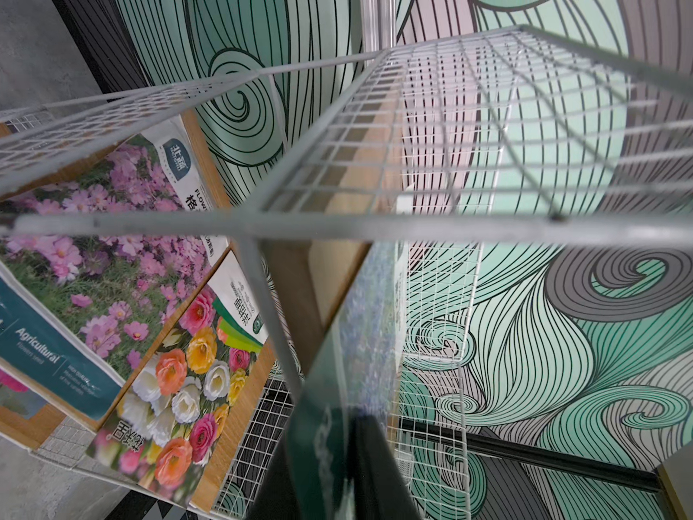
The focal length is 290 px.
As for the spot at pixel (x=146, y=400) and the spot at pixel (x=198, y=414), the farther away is the spot at pixel (x=198, y=414).
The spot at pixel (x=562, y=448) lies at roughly 702 mm from the camera.
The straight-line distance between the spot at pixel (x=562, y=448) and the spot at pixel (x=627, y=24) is 787 mm.
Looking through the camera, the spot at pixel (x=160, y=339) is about 202 mm away.
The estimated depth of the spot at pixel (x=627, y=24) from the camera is 271 mm.
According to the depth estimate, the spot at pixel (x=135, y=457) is 187 mm from the camera.
